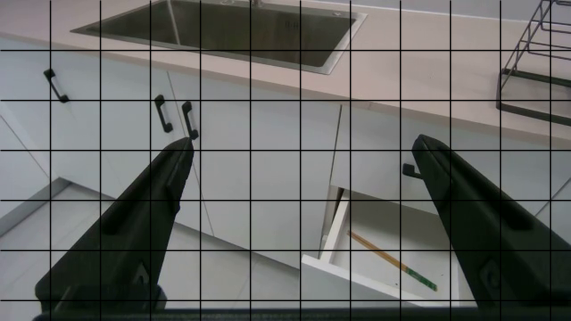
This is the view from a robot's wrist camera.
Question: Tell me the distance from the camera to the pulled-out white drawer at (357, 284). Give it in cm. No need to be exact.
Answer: 51 centimetres

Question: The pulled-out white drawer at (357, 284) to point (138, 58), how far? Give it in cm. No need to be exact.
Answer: 63 centimetres

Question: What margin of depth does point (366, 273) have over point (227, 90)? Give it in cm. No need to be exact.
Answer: 10 centimetres

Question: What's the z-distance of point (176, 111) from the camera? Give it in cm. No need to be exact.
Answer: 69 centimetres

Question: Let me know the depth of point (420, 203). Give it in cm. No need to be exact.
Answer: 60 centimetres

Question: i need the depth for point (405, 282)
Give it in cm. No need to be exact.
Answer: 68 centimetres

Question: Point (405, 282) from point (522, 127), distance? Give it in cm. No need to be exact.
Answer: 42 centimetres

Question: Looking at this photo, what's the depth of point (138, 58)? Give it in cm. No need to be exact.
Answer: 61 centimetres

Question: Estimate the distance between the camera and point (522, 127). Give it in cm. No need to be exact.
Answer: 43 centimetres

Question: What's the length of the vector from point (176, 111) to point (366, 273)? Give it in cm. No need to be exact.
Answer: 60 centimetres

